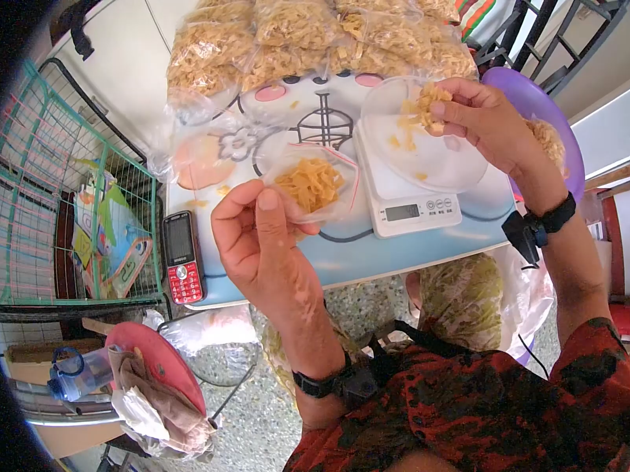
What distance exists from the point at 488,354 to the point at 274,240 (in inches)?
12.28

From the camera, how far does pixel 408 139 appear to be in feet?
0.981

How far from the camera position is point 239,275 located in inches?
7.23

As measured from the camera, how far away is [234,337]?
69.5 cm

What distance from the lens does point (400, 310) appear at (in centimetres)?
81.3

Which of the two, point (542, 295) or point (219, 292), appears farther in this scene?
point (542, 295)

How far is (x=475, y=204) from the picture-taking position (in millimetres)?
339

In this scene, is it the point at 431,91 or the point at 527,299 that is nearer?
the point at 431,91

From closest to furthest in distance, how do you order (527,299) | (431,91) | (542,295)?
(431,91)
(527,299)
(542,295)

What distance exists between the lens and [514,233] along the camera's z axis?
0.674ft

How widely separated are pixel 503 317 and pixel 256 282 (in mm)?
438

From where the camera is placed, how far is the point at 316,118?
34.8 cm

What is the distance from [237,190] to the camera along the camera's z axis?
0.576ft

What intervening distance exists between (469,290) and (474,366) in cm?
15.1

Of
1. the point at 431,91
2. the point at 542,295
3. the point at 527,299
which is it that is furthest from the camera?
the point at 542,295

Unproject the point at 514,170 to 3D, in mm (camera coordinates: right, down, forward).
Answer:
(211, -73, 188)

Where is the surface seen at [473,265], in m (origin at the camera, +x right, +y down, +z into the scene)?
(0.267, 0.050, 0.347)

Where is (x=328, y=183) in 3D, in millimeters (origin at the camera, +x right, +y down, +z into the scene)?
(12, -49, 224)

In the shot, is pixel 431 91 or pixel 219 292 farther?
pixel 219 292

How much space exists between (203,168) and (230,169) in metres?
0.047

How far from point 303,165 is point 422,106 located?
0.478 feet

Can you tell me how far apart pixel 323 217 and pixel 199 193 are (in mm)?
226

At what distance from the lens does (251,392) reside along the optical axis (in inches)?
30.26
